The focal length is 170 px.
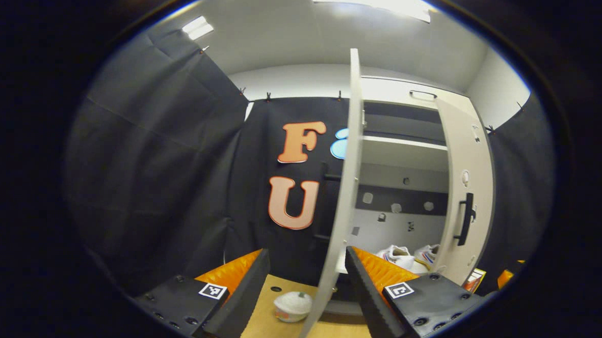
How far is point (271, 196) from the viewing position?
3.015 feet

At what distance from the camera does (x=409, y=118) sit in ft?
1.733

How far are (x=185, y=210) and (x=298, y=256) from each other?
2.218ft

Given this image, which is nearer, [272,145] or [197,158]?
[197,158]

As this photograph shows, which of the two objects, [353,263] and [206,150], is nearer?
[353,263]

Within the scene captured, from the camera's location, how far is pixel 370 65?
1.559 meters

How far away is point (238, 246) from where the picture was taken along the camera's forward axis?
857 millimetres

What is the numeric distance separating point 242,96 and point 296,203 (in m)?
0.951

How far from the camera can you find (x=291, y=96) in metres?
1.186

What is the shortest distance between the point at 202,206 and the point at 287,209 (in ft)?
1.566

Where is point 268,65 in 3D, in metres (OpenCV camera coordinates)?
(-0.500, -1.761, 1.933)

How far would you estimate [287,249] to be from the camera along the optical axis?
842 millimetres

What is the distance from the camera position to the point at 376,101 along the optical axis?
0.498m

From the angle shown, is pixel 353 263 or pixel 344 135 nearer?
pixel 353 263

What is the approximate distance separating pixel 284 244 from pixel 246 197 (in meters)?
0.392

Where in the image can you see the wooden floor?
(267,336)

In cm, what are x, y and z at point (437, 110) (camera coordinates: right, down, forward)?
(49.9, -25.8, 40.6)

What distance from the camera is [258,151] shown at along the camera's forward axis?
1.020m
